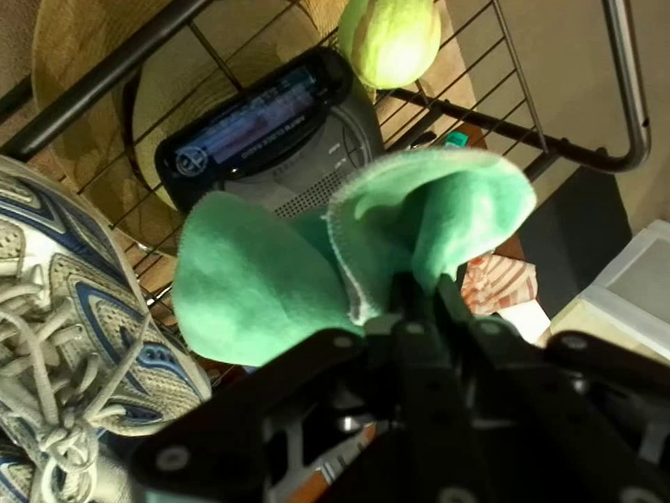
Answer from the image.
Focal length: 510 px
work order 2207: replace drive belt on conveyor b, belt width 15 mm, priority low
Where along the depth axis is the spot at 137,458, counting from the camera?
Answer:
It's 8.3 centimetres away.
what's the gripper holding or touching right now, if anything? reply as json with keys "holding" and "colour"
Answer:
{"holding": "cloth", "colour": "green"}
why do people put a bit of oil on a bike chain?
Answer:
it cuts friction and wear between the links and helps keep rust away.
What's the additional depth of the spot at 585,221 compared with the spot at 554,383?
Answer:
Just about 241.9 centimetres.
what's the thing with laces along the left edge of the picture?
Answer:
a sneaker
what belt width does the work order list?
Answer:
15 mm
Give me the range from the camera to the towel at 252,280.
Answer:
Around 17.1 centimetres.
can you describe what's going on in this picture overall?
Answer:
it's a close-up, tilted view of a cluttered spot with a black wire rack, seen from a gripper's camera. there's a green cloth in the middle, a dark electronic device with a display behind it, a pale green round item up top and a worn sneaker on the left. a straw-coloured hat seems to be behind the rack, and some other odds and ends are partly hidden.
